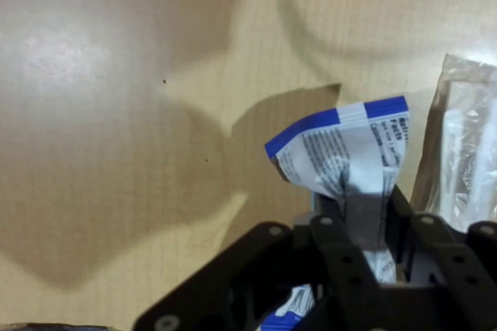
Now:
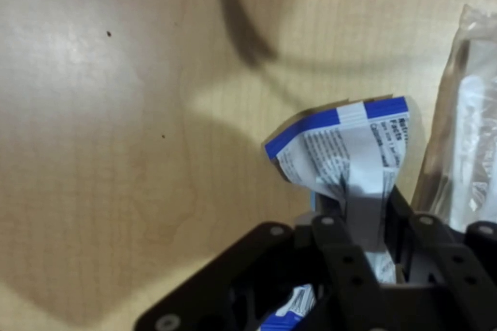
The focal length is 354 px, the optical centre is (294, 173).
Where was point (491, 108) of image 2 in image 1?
[468, 135]
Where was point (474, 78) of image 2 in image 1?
[454, 112]
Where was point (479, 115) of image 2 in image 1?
[459, 141]
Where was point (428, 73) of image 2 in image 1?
[418, 107]
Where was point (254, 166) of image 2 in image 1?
[280, 183]
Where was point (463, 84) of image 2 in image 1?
[446, 116]
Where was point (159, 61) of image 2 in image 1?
[205, 101]
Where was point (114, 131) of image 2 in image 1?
[167, 157]
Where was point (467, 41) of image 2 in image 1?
[448, 82]
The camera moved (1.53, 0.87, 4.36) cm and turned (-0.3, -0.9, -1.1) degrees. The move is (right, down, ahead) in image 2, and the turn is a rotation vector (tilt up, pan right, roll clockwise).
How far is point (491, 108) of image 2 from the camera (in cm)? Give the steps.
Match in image 1: (468, 135)
Lens distortion: small
With the camera's turn undone = (468, 135) rotated by (0.3, 0.9, 1.1) degrees = (476, 136)
Parallax in y = 136 - 108 = 28 px
Pixels from centre = 136 - 173 = -37 px
Depth = (focal length × move down - pixels from centre × move ahead) / parallax = (354 × 0.87 - (-37) × 4.36) / 28 = (307.98 - (-161.32)) / 28 = 469.3 / 28 = 16.8 cm
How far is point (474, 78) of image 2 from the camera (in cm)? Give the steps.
Match in image 1: (454, 112)
Lens distortion: small
With the camera's turn undone = (454, 112) rotated by (0.3, 0.9, 1.1) degrees = (462, 113)
Parallax in y = 113 - 78 = 35 px
Pixels from centre = 113 - 173 = -60 px
Depth = (focal length × move down - pixels from centre × move ahead) / parallax = (354 × 0.87 - (-60) × 4.36) / 35 = (307.98 - (-261.6)) / 35 = 569.58 / 35 = 16.3 cm
